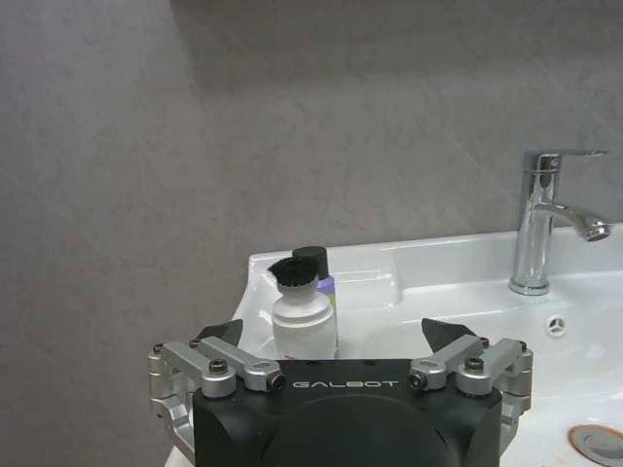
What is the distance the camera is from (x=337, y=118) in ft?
1.80

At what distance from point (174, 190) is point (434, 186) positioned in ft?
1.28

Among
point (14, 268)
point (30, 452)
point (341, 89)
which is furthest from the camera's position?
point (30, 452)

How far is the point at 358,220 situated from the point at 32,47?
0.52m

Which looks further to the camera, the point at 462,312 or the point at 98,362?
the point at 98,362

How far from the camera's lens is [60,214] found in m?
0.58

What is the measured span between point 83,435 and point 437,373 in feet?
2.51

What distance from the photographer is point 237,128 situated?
1.812 feet

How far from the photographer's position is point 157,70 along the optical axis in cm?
53.4

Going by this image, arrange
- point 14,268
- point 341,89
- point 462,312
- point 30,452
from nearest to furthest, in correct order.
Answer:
point 462,312 < point 341,89 < point 14,268 < point 30,452

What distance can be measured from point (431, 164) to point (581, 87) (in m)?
0.24

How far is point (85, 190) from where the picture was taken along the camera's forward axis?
571 mm

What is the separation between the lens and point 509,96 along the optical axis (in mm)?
544

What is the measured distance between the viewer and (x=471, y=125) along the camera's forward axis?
55.2cm

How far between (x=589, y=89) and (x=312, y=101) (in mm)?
398

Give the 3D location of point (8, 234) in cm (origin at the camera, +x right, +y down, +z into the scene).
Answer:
(-46.9, -0.5, 58.3)

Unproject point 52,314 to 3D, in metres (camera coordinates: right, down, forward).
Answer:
(-0.423, 0.124, 0.615)

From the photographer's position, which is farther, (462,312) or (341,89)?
(341,89)

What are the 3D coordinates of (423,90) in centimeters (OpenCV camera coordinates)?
(15.8, -21.0, 54.1)

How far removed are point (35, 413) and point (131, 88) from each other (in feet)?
1.89

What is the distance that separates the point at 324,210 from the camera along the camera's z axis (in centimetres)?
57.9

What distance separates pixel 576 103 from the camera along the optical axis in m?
0.55

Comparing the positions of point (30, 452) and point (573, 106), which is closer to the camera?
point (573, 106)
